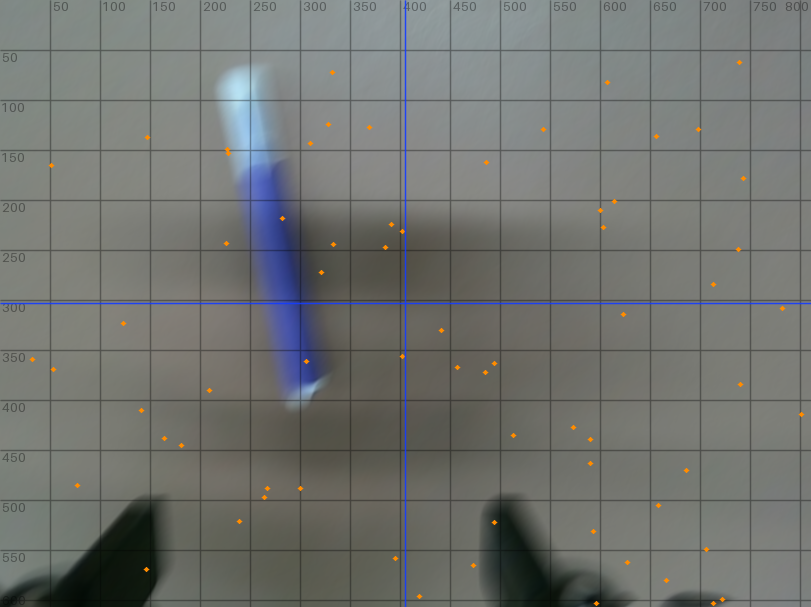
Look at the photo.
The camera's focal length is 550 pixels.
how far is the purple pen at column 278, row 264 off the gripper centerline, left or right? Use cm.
left: 2 cm

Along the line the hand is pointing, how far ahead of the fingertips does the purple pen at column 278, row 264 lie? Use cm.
roughly 6 cm

